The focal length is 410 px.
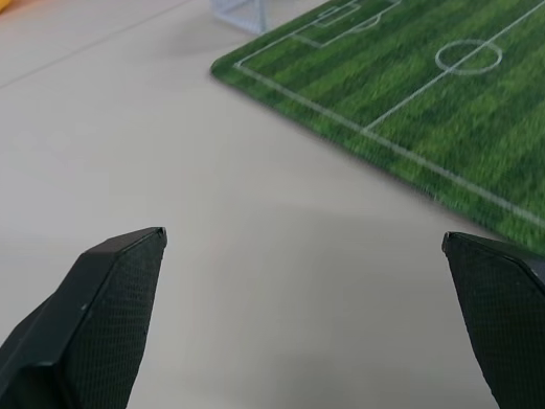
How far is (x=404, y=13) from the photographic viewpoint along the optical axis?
284 mm

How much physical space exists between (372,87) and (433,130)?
0.164ft

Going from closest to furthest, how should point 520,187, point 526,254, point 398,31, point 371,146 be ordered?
point 526,254
point 520,187
point 371,146
point 398,31

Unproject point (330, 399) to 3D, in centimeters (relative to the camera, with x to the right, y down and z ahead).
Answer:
(1.6, 5.5, 11.3)

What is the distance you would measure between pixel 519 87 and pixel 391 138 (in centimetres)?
7.4

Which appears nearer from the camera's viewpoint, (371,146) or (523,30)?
(371,146)

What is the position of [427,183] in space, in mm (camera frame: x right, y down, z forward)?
(63, -9, 168)

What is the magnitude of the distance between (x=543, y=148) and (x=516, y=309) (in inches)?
5.07

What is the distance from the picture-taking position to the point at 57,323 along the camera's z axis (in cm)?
6.0

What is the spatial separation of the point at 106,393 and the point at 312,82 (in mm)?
209

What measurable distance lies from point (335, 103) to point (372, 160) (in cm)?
5.3

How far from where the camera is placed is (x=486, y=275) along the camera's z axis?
0.083 metres

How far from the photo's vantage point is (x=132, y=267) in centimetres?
8.0

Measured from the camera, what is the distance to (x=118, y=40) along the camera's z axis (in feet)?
1.098

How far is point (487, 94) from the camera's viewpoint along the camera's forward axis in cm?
20.5

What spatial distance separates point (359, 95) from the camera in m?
0.224

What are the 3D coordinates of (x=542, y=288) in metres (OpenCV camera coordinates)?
(0.045, 0.014, 0.067)

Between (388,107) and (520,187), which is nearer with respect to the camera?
(520,187)

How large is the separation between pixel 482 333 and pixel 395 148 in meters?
0.118

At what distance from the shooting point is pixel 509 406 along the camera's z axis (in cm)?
7.2

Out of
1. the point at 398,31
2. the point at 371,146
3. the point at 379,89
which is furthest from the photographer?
the point at 398,31

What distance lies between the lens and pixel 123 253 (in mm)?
77

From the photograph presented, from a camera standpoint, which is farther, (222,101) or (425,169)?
(222,101)
